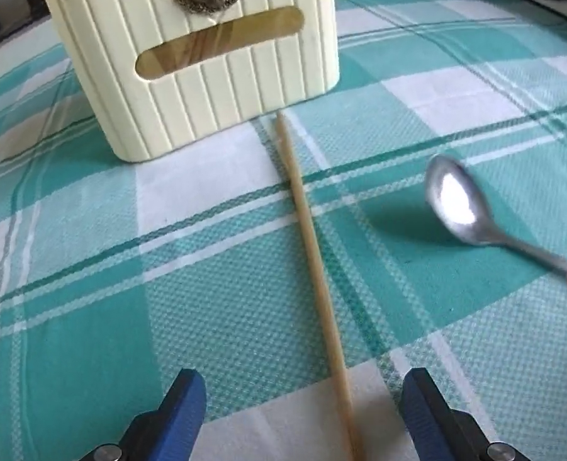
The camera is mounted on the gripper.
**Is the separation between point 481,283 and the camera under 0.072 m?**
No.

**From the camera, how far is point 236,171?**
0.205 m.

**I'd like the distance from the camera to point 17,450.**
0.115 m.

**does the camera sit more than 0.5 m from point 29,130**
No.

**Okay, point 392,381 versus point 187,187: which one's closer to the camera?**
Point 392,381.

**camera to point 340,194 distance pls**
0.182 m.

